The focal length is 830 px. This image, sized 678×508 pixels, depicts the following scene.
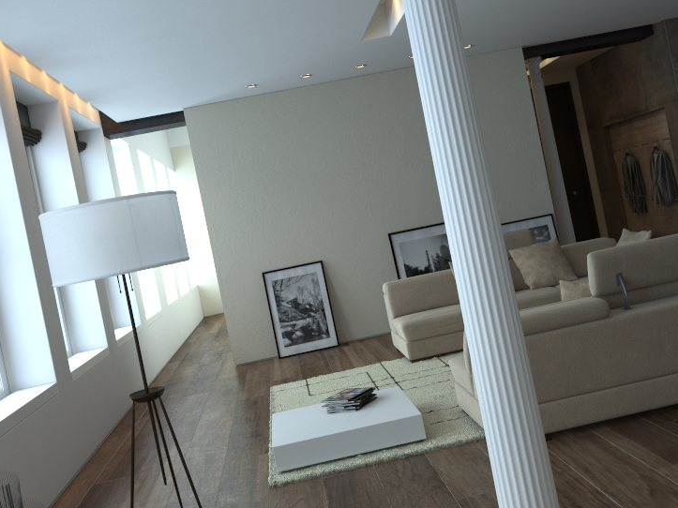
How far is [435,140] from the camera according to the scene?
8.39 ft

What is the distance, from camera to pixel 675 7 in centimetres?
912

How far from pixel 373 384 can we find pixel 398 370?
45 cm

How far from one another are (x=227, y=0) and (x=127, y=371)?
4281 mm

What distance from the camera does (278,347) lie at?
9418 millimetres

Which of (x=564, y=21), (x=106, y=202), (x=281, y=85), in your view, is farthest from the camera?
(x=281, y=85)

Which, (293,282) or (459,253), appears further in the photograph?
(293,282)

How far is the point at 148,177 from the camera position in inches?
528

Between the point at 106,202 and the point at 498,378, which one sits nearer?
the point at 498,378

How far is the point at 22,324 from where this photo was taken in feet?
19.4

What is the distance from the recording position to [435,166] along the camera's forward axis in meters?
2.59

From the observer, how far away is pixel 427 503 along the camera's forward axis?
4005 mm

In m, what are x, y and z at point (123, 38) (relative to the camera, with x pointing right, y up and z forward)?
(-1.56, 1.55, 5.97)

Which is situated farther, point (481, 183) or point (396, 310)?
point (396, 310)

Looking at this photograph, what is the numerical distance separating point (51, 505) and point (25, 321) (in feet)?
4.30

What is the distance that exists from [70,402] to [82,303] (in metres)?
1.74

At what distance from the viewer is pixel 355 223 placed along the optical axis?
9616 millimetres

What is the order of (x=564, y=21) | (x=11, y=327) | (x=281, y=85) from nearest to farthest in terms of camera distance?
(x=11, y=327), (x=564, y=21), (x=281, y=85)

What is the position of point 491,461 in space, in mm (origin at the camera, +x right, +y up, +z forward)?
(481, -652, 2632)

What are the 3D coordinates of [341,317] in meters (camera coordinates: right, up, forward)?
(0.03, -0.73, 9.63)

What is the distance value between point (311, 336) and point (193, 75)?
3293 millimetres

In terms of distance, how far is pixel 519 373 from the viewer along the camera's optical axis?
2.56 meters

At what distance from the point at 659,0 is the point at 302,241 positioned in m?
4.63
